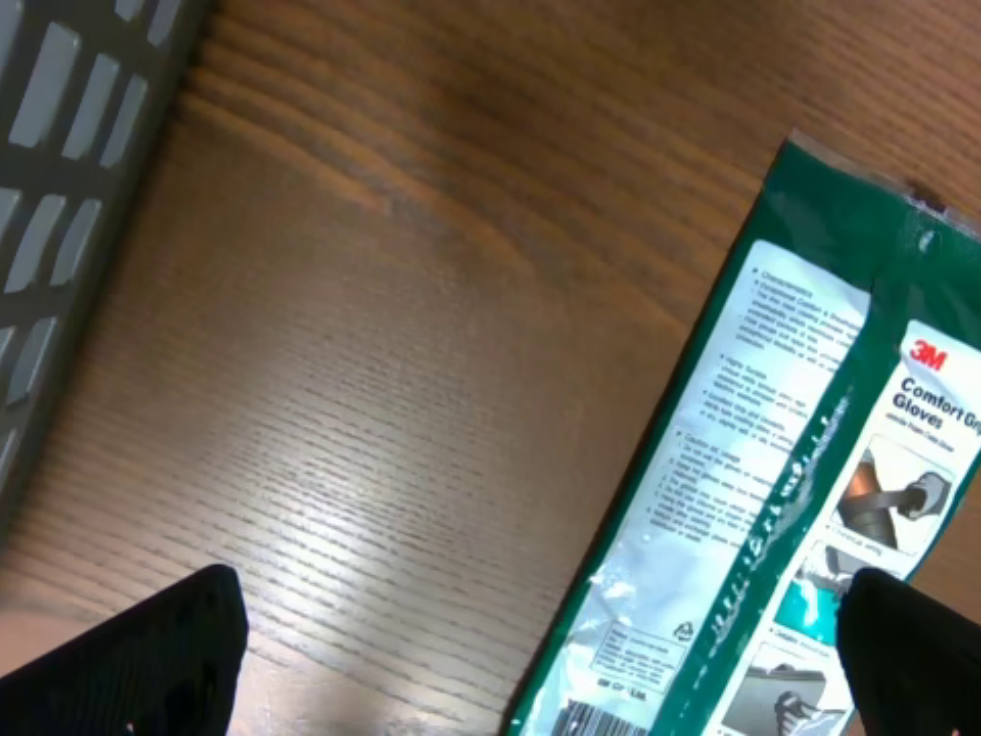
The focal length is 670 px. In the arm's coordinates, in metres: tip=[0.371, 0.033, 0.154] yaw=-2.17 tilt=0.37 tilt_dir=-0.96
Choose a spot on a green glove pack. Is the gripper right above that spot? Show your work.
Green glove pack: pixel (869, 344)
Spot straight below the gripper: (475, 411)
Gap right in the picture ~ 0.149 m
Gap up in the picture ~ 0.027 m
Picture right, in the arm's axes = (cos(yaw), sin(yaw)) = (cos(-2.17), sin(-2.17)) = (-0.564, -0.826)
Picture up, in the arm's axes = (-sin(yaw), cos(yaw)) = (0.826, -0.564)
Move = gap right * picture right + gap up * picture up = 0.149 * (-0.564, -0.826) + 0.027 * (0.826, -0.564) = (-0.062, -0.138) m
Goal = tip + move = (0.371, 0.033) + (-0.062, -0.138) = (0.309, -0.105) m
Length of the move = sqrt((-0.062)**2 + (-0.138)**2) = 0.151 m
Lined up (within 0.02 m)? 0.151 >= 0.02, so no
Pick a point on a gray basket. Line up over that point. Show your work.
Gray basket: pixel (25, 82)
Spot straight below the gripper: (475, 411)
Gap right in the picture ~ -0.097 m
Gap up in the picture ~ 0.086 m
Picture right, in the arm's axes = (cos(yaw), sin(yaw)) = (cos(-2.17), sin(-2.17)) = (-0.564, -0.826)
Picture up, in the arm's axes = (-sin(yaw), cos(yaw)) = (0.826, -0.564)
Move = gap right * picture right + gap up * picture up = -0.097 * (-0.564, -0.826) + 0.086 * (0.826, -0.564) = (0.126, 0.032) m
Goal = tip + move = (0.371, 0.033) + (0.126, 0.032) = (0.497, 0.065) m
Length of the move = sqrt(0.126**2 + 0.032**2) = 0.130 m
Lined up to begin with (within 0.02 m)? 0.130 >= 0.02, so no
